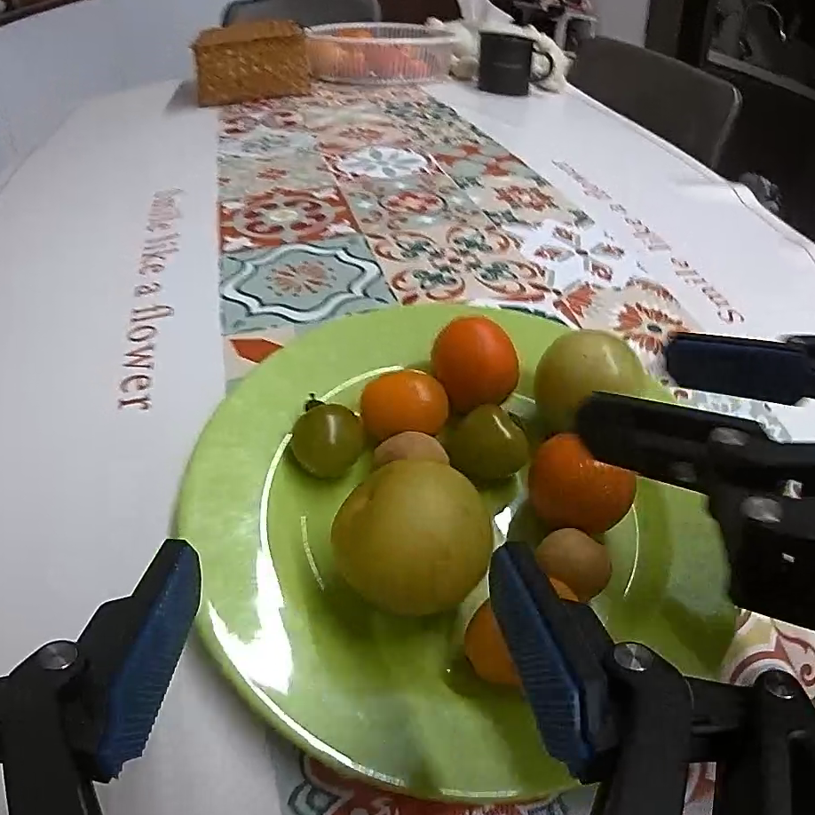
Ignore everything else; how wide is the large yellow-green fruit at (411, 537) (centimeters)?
4.6
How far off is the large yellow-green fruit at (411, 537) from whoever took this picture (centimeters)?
14.8
